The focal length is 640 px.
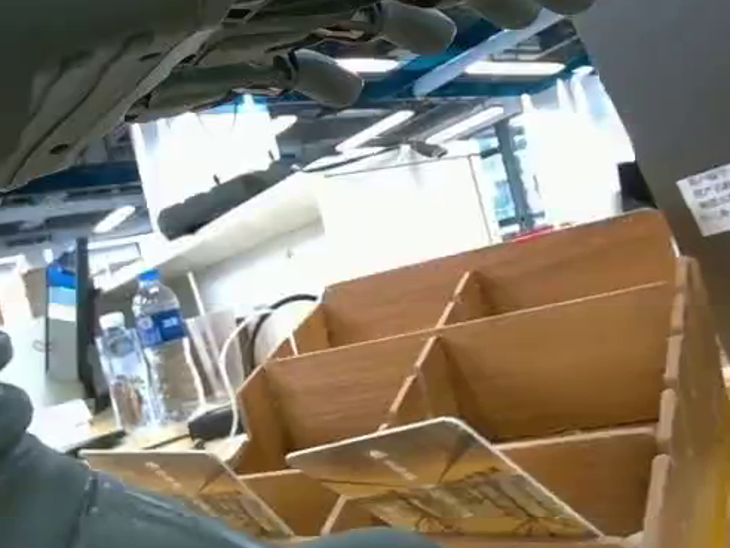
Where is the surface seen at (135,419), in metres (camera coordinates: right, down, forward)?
(-0.328, 0.211, 0.978)

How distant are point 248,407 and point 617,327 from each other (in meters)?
0.194

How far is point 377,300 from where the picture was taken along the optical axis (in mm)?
345

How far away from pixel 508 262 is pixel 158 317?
75.0cm

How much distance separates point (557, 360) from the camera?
0.851 feet

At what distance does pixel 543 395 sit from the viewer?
0.267 metres

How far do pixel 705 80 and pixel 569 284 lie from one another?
10.7cm

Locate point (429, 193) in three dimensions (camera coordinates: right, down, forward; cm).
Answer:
(6.6, -8.0, 63.7)

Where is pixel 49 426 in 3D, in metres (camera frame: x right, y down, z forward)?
(-0.538, 0.264, 1.180)

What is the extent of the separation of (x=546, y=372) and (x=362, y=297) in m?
0.119

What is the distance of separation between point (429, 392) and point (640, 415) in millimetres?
88

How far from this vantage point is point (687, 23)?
0.235 meters

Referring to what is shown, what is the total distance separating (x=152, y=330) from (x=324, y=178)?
0.488 metres

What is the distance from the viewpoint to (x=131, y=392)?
3.223ft

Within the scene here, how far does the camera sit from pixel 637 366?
0.811 feet

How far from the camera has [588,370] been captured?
256 mm

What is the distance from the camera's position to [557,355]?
0.259m

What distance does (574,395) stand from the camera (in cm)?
26.1
